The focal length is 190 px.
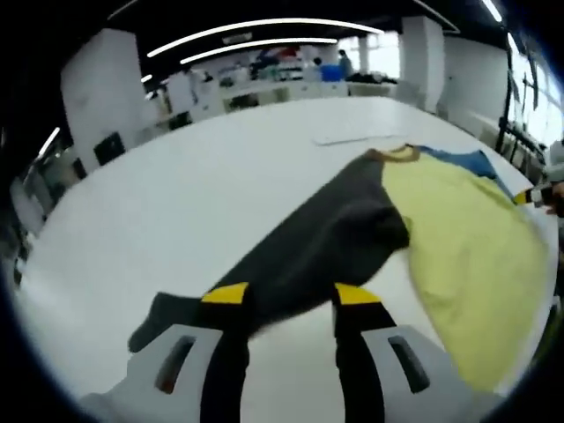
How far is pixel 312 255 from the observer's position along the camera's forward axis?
17.6 cm

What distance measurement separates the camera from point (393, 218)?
0.589 ft

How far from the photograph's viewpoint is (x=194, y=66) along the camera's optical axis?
12.829 feet

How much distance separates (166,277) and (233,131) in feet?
1.603

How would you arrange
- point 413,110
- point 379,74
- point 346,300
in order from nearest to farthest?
point 346,300
point 413,110
point 379,74

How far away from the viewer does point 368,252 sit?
17.5 centimetres

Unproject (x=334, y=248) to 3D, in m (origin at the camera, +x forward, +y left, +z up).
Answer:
(0.176, -0.044, -0.039)

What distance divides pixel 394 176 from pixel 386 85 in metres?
2.766

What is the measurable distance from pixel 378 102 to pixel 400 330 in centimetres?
102.5

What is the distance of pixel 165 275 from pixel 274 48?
6.433m

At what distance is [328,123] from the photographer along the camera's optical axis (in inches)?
19.64

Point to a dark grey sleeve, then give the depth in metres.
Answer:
(326, 242), 0.181 metres

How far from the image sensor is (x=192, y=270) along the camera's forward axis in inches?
7.16

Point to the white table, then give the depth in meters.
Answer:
(159, 203), 0.293 meters

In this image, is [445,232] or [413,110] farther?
[413,110]

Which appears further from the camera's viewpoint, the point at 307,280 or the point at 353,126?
the point at 353,126

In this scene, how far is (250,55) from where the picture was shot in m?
4.275

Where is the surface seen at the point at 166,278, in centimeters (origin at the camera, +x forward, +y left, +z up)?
(17.2, 14.3, -8.2)

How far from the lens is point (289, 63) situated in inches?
177.39
